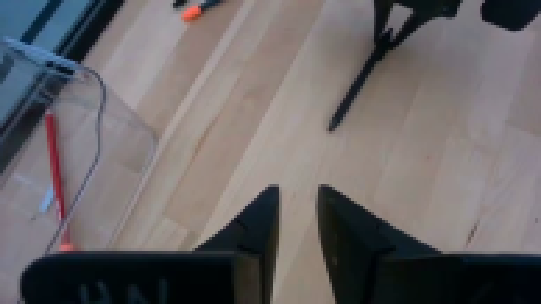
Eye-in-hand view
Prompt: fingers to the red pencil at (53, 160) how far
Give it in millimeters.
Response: 319 millimeters

